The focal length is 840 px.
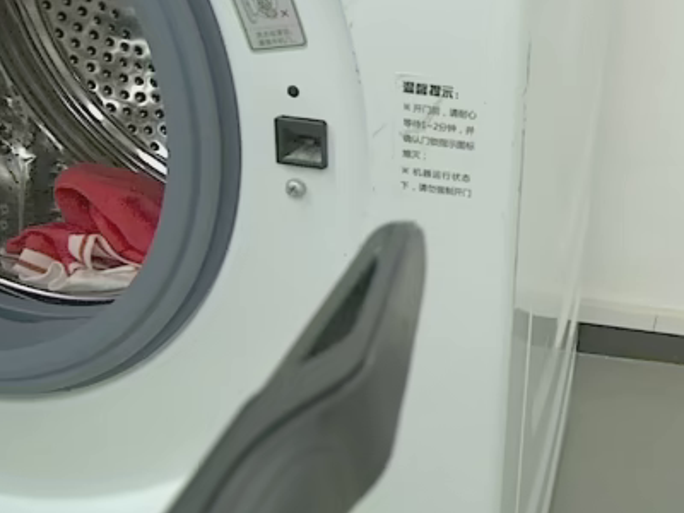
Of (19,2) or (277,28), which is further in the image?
(19,2)

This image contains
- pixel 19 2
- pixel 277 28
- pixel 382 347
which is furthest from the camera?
pixel 19 2

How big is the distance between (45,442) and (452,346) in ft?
0.861

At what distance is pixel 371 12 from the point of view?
1.065 feet

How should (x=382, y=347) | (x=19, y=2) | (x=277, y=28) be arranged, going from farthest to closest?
1. (x=19, y=2)
2. (x=277, y=28)
3. (x=382, y=347)

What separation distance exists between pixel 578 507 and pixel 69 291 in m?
0.519

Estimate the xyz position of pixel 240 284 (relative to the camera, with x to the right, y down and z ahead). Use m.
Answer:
(-0.046, 0.013, 0.433)

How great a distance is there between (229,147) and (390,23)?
10.8cm

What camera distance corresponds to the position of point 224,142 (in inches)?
15.75

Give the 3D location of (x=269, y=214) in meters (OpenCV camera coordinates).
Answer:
(-0.032, -0.020, 0.407)

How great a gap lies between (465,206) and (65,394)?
10.59 inches

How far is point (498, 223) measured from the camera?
34.6 cm

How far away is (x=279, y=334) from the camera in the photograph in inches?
17.20

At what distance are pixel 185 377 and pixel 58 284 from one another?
0.542 ft

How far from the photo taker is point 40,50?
2.978ft

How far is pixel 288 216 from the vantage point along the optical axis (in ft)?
1.325

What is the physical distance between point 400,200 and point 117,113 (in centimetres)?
61.6

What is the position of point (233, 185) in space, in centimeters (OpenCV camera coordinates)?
(-4.8, -3.3, 41.0)

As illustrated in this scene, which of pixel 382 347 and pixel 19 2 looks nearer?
pixel 382 347

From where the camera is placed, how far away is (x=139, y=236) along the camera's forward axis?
0.582 m

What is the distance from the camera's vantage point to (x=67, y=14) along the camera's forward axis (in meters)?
0.884

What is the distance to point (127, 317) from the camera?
0.462 metres
